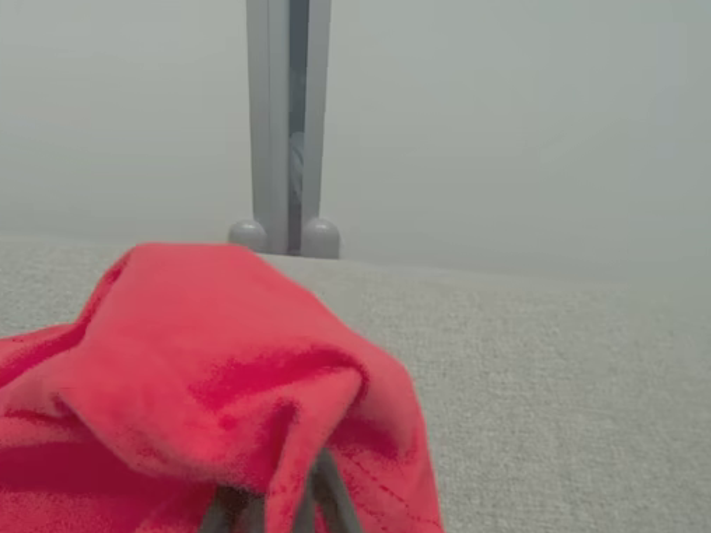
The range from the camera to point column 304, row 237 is 0.739 m.
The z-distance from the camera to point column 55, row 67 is 0.651 m.
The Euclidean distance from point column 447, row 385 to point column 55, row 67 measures 0.522 m.
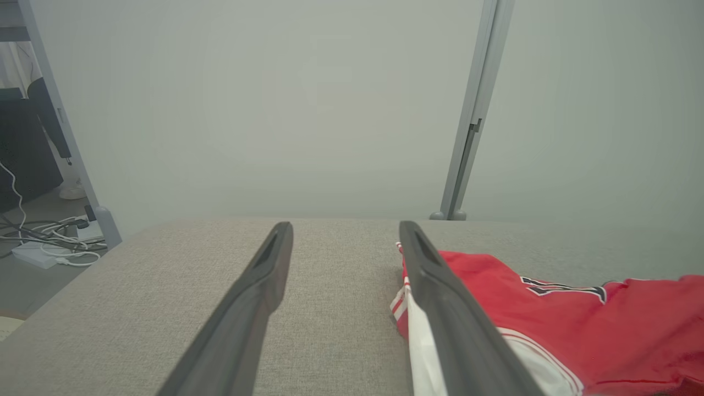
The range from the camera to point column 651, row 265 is 0.371 m.
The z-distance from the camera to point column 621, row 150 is 0.728 m.
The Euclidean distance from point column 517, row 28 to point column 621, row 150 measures 0.478 m.
